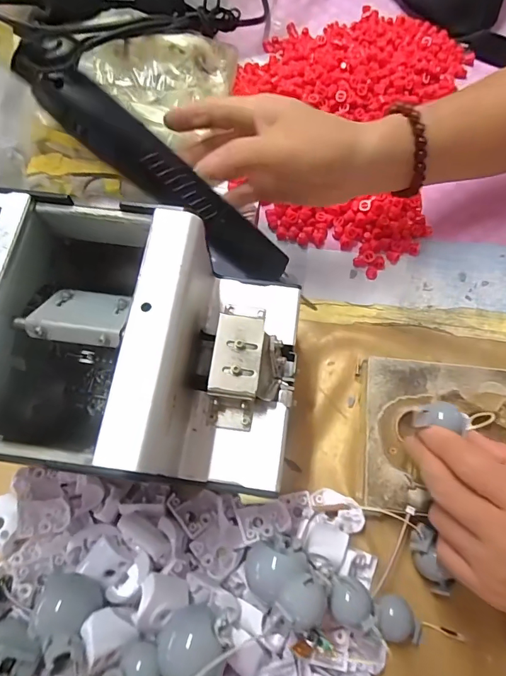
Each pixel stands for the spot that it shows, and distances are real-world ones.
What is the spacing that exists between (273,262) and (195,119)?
11.3 cm

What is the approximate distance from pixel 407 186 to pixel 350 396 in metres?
0.16

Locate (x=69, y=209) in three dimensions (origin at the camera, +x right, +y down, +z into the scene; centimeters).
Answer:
(-9.2, -6.4, 21.3)

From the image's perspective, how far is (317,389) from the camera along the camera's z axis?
318mm

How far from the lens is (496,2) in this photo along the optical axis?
0.43 metres

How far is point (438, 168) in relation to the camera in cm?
29.1

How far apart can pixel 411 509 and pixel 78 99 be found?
1.122 feet

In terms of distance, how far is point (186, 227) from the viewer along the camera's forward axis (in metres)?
0.20

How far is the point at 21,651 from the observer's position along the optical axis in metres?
0.23

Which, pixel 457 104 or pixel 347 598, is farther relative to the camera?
pixel 457 104

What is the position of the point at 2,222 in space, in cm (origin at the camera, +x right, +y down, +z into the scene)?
(-12.0, -5.5, 20.4)

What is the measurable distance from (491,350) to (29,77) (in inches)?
14.92

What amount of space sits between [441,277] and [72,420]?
0.30 m

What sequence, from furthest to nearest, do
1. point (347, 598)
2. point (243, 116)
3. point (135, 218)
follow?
point (243, 116) > point (347, 598) > point (135, 218)

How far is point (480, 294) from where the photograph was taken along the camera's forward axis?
1.128 ft

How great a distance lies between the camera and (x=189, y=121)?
29.4 cm

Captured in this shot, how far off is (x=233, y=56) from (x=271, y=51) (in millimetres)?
49

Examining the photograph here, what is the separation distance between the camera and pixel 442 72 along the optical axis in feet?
1.38

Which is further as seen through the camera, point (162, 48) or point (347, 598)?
point (162, 48)

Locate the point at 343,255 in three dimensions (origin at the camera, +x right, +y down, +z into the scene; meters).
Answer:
(0.077, -0.070, 0.358)

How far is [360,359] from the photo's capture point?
0.33 meters

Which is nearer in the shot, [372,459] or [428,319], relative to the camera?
[372,459]

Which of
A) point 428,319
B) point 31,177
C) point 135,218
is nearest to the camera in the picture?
point 135,218
